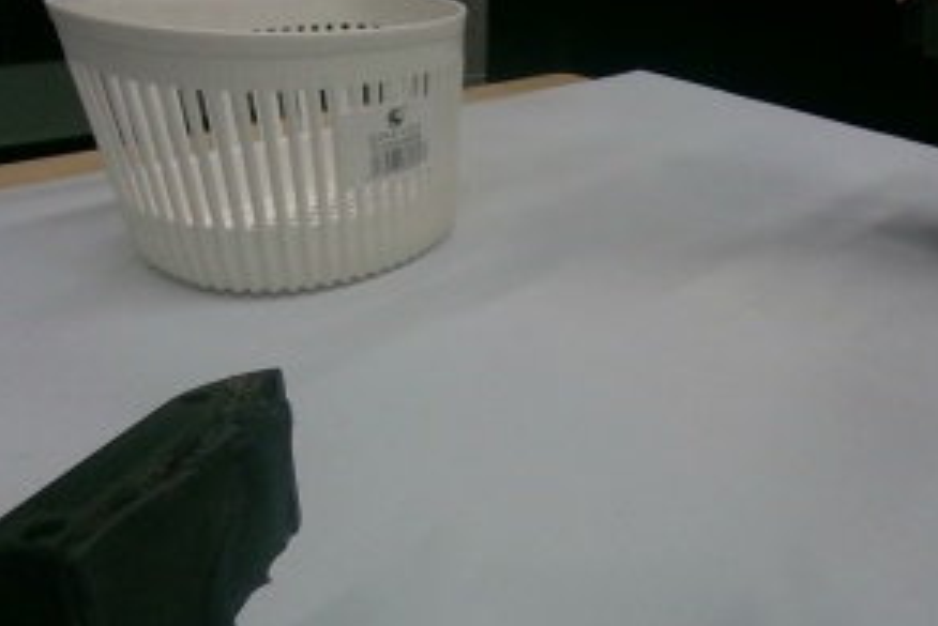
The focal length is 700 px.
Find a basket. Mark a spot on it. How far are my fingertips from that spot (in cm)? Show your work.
Where the fingertips would meet: at (631, 419), depth ≈ 11.4 cm
Basket: at (268, 133), depth ≈ 24.6 cm
Forward = object depth - fingertip depth = 24.6 - 11.4 = 13.2 cm
Right of the fingertips ≈ -11.7 cm
Down from the fingertips ≈ -9.2 cm
Distance = sqrt(forward^2 + right^2 + down^2) = sqrt(13.2^2 + (-11.7)^2 + (-9.2)^2) = 19.9 cm
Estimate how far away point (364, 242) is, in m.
0.29
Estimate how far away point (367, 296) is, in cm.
29.7
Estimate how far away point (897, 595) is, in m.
0.19
